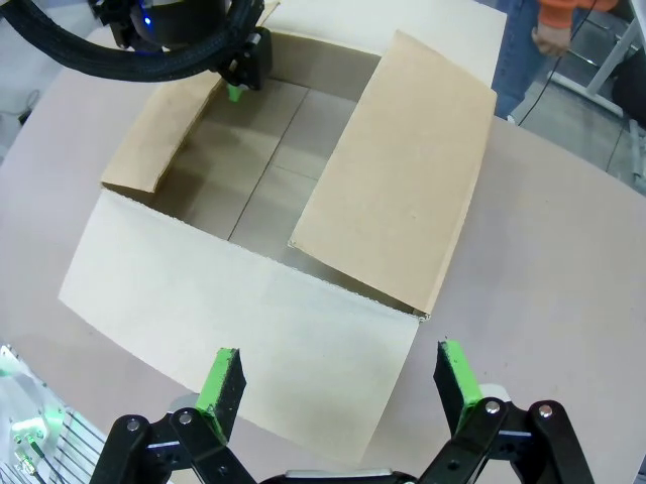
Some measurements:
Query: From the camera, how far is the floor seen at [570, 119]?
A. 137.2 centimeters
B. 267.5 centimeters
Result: A
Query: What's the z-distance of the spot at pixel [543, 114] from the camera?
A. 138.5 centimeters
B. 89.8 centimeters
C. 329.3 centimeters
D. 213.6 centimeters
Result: A
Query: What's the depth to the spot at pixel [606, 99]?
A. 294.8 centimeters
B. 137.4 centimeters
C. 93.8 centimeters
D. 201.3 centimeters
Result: B
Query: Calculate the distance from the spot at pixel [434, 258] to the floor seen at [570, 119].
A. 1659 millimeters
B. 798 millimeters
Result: A
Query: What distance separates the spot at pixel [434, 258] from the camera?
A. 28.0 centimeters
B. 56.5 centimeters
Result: A
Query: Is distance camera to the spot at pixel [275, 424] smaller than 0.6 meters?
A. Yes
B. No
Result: A
